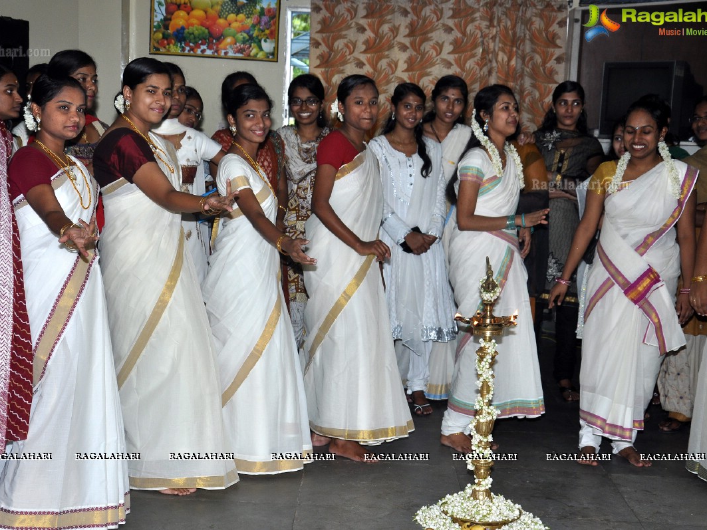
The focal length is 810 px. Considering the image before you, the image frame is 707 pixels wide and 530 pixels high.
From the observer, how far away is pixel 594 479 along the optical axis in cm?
363

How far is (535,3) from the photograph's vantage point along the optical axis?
6.51 metres

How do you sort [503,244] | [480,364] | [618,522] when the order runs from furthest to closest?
[503,244] > [618,522] > [480,364]

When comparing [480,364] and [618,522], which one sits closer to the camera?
[480,364]

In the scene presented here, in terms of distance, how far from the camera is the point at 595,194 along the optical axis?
396 centimetres

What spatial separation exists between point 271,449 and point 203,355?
0.53m

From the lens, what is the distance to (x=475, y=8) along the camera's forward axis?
651cm

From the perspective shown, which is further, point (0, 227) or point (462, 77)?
point (462, 77)

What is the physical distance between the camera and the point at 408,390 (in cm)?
477

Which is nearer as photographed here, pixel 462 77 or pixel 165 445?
pixel 165 445

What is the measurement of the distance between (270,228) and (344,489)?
1.14 meters

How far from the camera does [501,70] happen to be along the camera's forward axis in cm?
653

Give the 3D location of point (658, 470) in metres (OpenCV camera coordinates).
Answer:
(1.42, 0.96, 3.78)

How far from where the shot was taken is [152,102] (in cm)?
329

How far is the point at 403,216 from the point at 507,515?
7.47ft

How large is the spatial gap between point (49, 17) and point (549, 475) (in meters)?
4.69

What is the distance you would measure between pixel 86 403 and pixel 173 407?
0.45 meters

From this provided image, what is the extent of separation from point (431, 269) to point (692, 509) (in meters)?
1.92

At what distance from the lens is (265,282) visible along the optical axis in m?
3.54

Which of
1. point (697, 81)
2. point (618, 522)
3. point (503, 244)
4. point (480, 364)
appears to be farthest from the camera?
point (697, 81)

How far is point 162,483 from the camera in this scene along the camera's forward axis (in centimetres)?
325

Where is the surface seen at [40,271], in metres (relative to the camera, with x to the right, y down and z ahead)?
(-1.11, 0.02, 2.86)

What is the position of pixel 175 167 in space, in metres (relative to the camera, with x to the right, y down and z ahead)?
(-0.76, -0.42, 3.45)
